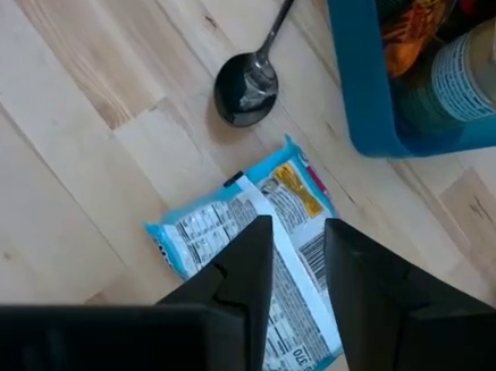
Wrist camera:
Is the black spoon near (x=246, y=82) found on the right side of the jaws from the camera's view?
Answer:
nope
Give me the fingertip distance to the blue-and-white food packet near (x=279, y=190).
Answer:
12.6 cm
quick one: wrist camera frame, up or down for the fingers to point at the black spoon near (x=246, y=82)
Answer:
up
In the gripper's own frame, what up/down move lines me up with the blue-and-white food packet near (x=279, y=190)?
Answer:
down 3.9 cm
